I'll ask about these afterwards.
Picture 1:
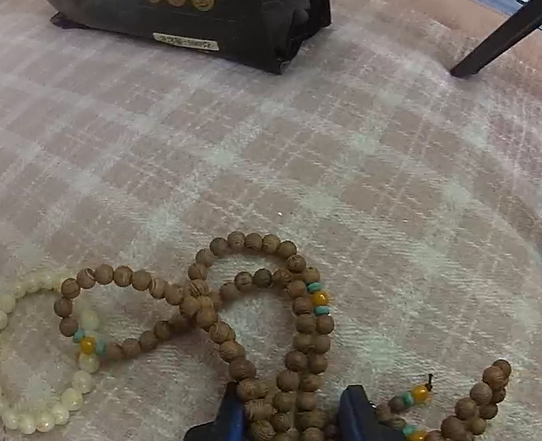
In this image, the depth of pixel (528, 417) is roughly 10.6 cm.
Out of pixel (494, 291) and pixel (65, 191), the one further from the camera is pixel (65, 191).
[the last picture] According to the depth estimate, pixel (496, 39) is 18.4 cm from the camera.
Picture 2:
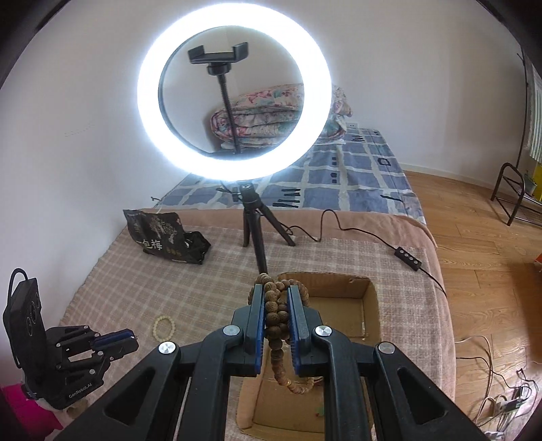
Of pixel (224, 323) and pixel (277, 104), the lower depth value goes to pixel (224, 323).
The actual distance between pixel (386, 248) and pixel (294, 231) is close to 22.6 cm.
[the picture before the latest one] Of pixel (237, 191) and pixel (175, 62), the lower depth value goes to pixel (237, 191).
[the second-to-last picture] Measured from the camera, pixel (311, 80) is 20.1 cm away.
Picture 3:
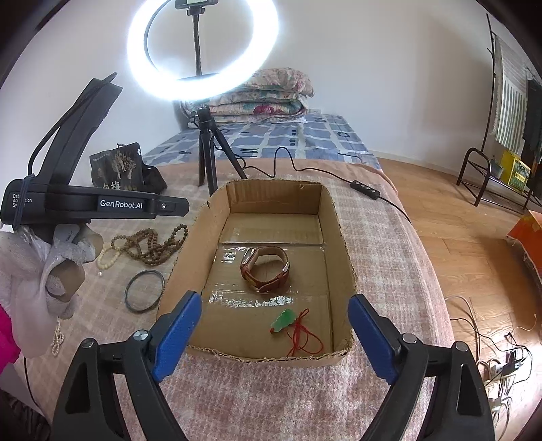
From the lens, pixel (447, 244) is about 73.4 cm away.
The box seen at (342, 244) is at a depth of 22.1 cm.
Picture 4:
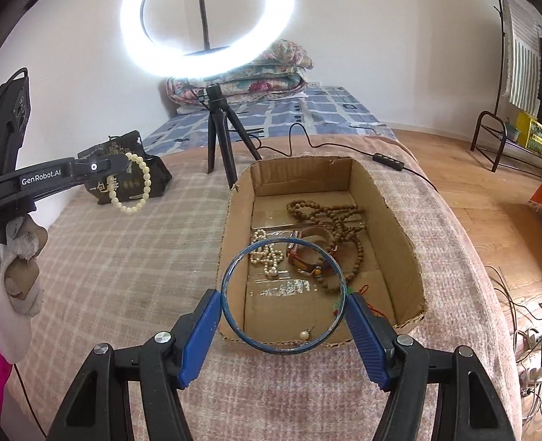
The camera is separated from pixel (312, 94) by 109.7 cm.
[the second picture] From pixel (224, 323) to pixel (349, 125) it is 148.2 cm.
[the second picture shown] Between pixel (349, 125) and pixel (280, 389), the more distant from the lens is pixel (349, 125).
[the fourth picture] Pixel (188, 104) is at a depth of 104.4 cm.
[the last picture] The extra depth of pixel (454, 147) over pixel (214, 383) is 107.0 cm.
